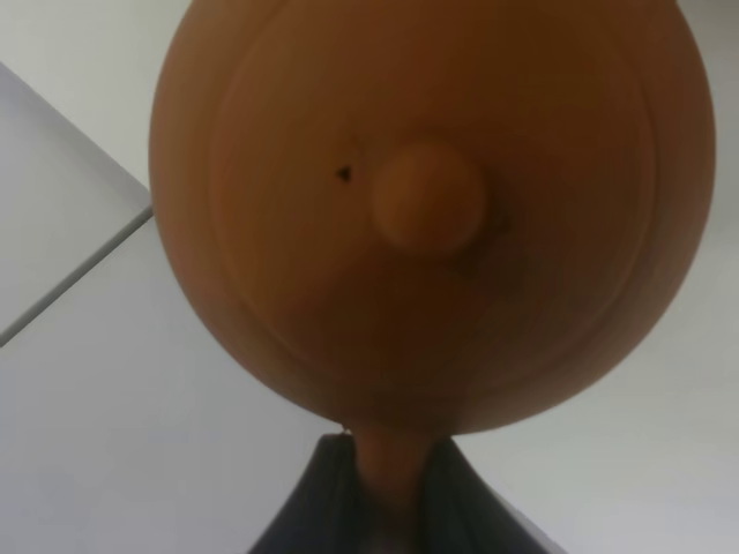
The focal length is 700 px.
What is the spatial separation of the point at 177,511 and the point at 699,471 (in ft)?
0.697

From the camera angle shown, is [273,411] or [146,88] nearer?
[146,88]

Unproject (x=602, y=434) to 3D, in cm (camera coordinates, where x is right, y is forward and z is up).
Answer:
(9.2, 27.8, -6.3)

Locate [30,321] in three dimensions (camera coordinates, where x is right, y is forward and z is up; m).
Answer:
(-0.137, 0.289, -0.019)

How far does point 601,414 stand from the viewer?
26.8 centimetres

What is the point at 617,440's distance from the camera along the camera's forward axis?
0.275 metres

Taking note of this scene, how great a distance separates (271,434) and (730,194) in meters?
0.219

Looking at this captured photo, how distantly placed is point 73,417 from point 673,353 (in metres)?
0.231

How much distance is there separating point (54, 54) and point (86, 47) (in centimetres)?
2.0

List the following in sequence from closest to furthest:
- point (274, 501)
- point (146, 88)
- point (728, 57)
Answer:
point (728, 57) → point (146, 88) → point (274, 501)

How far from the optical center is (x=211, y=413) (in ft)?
1.026

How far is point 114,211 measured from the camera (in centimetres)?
30.2

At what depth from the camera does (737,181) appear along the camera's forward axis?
0.171 meters

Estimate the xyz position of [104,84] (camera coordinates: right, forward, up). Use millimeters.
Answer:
(-98, 265, 71)

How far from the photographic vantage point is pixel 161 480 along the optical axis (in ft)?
1.000

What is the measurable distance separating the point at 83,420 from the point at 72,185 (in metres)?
0.098

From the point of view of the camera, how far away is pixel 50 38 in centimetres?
26.0

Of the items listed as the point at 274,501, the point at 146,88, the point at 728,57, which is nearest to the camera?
the point at 728,57

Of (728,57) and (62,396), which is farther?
(62,396)

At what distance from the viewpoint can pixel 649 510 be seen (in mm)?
299

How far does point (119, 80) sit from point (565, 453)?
234 millimetres

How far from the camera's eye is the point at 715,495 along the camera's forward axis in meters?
0.269

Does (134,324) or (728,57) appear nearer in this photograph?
(728,57)
